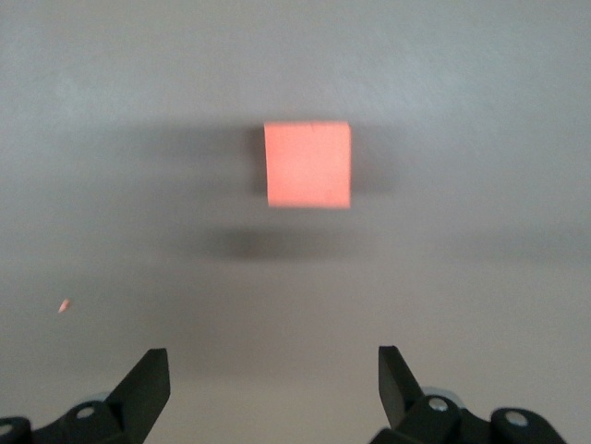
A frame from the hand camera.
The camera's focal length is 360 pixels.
What distance is the orange block seen at [307, 166] from the camera at (centimetres)?
27.5 cm

Tell me how far into the scene point [473, 111] sits, measured from the camera. Use centimetres.
30.1 cm

the depth at point [212, 150] (centimetres)?
33.3 cm

What's the 3D distance point [514, 258] to the orange block seen at [307, 166] (centimetres)?
21.9 cm

am i right that point [232, 61] is further from camera than point [387, 290]
True or false?
false

